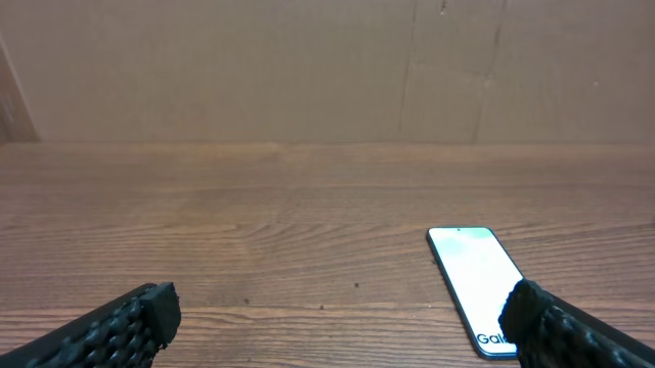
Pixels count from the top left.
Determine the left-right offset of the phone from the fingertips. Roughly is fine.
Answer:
Something like 15 centimetres right.
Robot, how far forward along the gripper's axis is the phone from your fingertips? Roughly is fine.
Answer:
Something like 18 centimetres.
